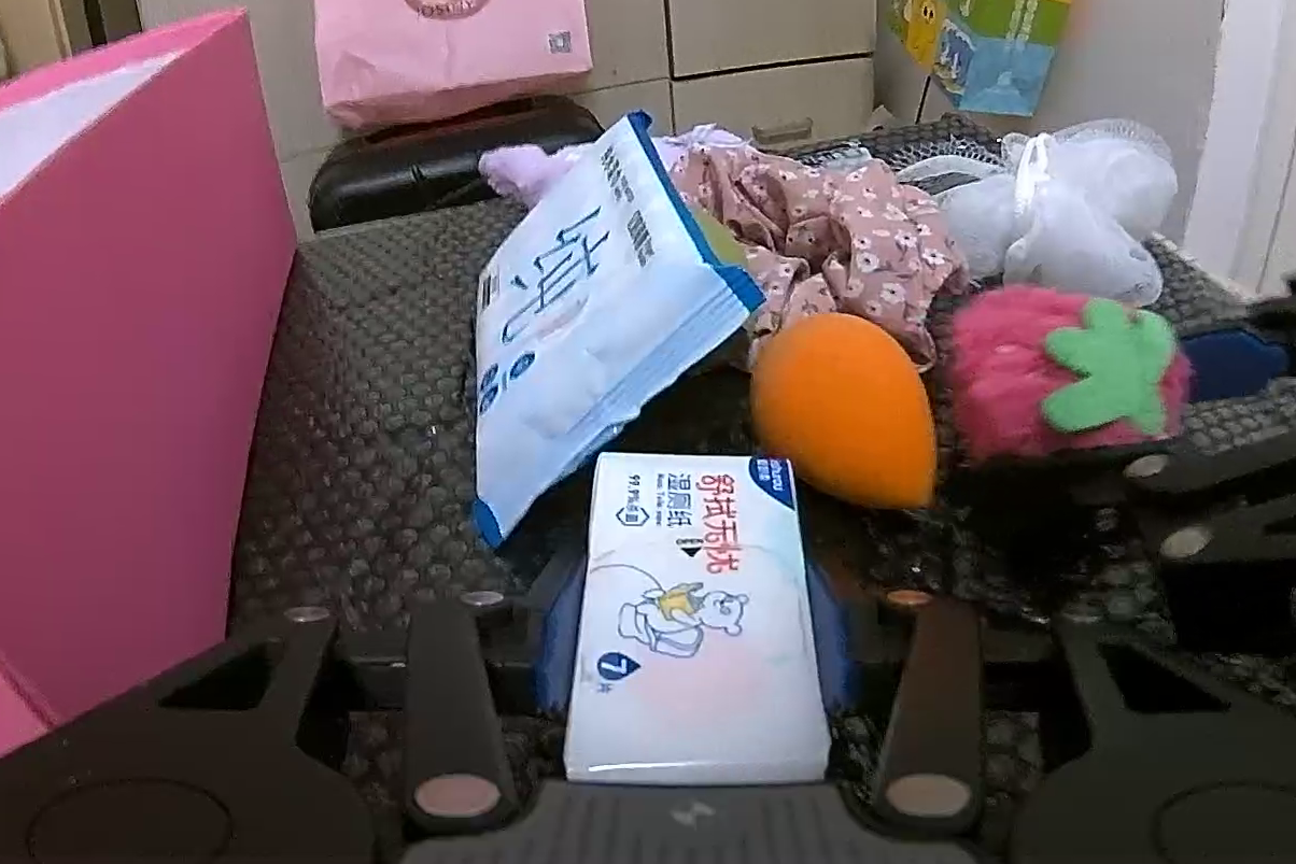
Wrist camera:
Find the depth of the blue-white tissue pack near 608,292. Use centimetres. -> 18.1 centimeters or so.
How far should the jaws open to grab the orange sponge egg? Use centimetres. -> Around 4.1 centimeters across.
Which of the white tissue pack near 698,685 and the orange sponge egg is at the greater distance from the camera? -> The orange sponge egg is deeper.
